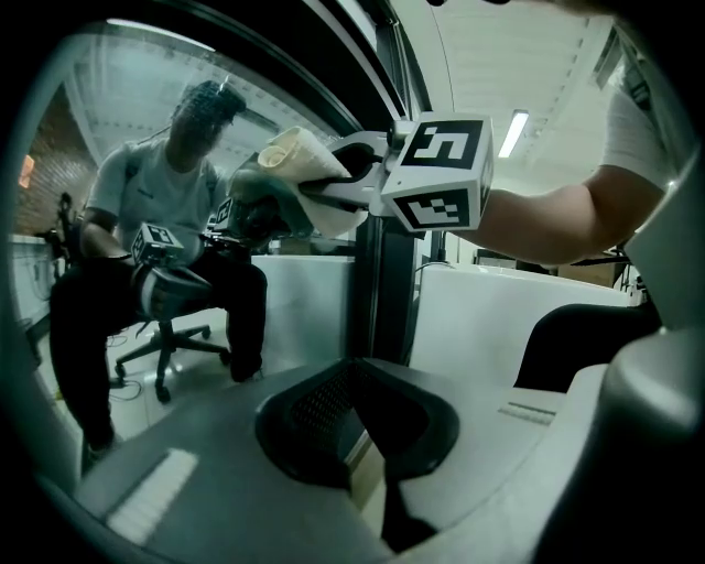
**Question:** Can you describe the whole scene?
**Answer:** The fisheye view shows a gripper's grey and black jaws at the bottom, with a second marker-covered gripper pressing a cream cloth to a glass surface. A person in a white T-shirt and dark trousers is reflected in the glass, and their bare arm is visible at the right. The room has a white ceiling with strip lights, and the legs of a wheeled chair show in the reflection.

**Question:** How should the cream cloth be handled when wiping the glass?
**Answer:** Grip it firmly by its bunched part and keep the soft fabric between the hard jaws and the glass.

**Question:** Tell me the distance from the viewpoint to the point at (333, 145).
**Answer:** Approx. 0.16 m

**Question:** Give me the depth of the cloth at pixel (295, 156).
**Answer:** Approx. 0.12 m

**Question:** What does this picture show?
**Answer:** A gripper with black-and-white markers holds a pale cloth against a reflective glass surface, seen through a wide-angle wrist or hand-held camera.

